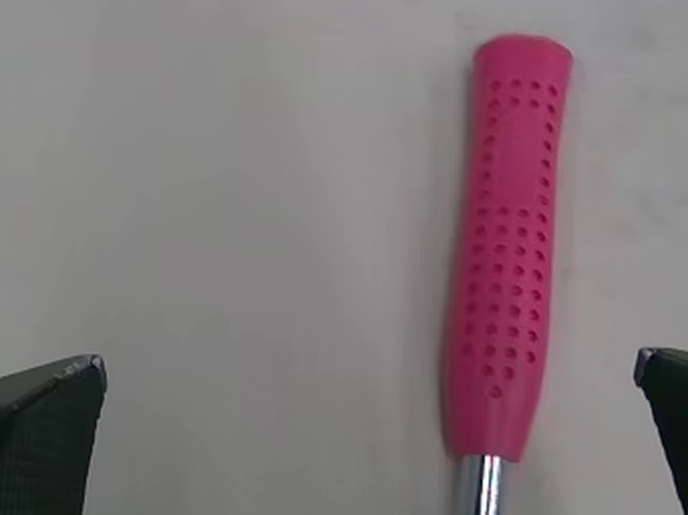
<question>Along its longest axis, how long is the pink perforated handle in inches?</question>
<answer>roughly 3.7 inches</answer>
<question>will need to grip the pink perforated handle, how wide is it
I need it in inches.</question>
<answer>roughly 0.8 inches</answer>
